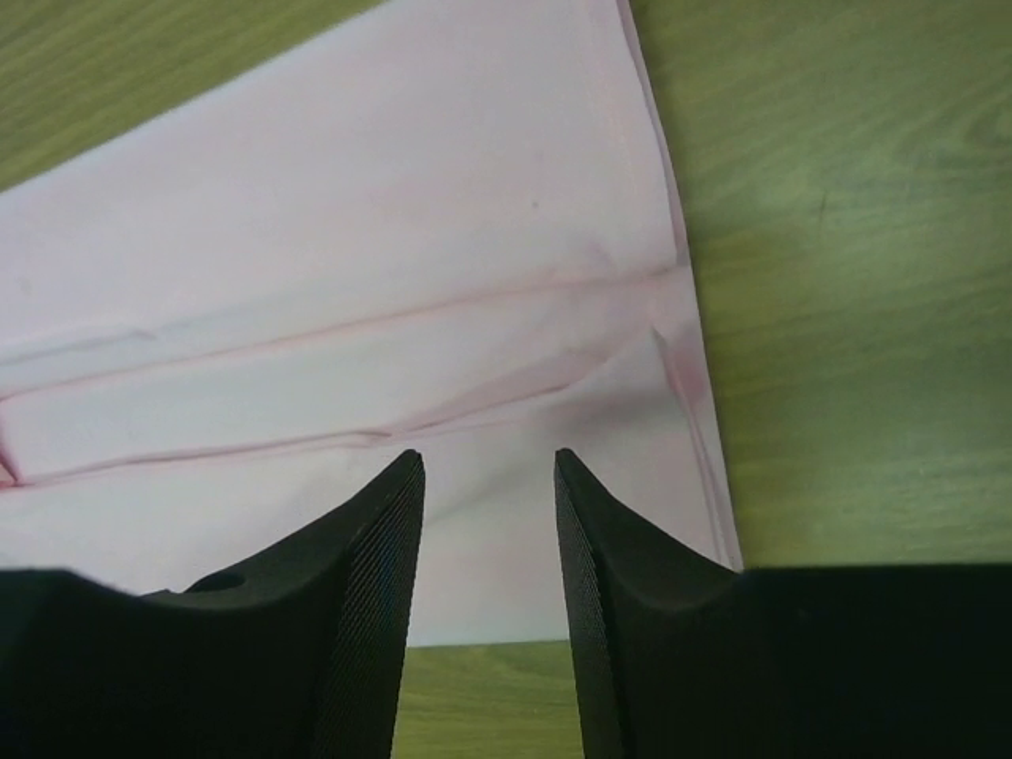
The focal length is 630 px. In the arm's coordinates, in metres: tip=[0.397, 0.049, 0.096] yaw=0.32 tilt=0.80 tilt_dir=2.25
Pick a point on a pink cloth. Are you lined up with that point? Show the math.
Pink cloth: at (405, 237)
Where the gripper would land, going straight down: (569, 410)
Gap right in the image ≈ -0.061 m
Gap up in the image ≈ 0.063 m
Image right, in the arm's axes = (cos(yaw), sin(yaw)) = (cos(0.32), sin(0.32)) = (0.949, 0.315)
Image up, in the arm's axes = (-sin(yaw), cos(yaw)) = (-0.315, 0.949)
Move = gap right × image right + gap up × image up = -0.061 × (0.949, 0.315) + 0.063 × (-0.315, 0.949) = (-0.078, 0.041) m
Target = tip + move = (0.397, 0.049) + (-0.078, 0.041) = (0.319, 0.090) m
Length of the move = √((-0.078)² + 0.041²) = 0.088 m
Lined up (within 0.02 m)? 0.088 ≥ 0.02, so no
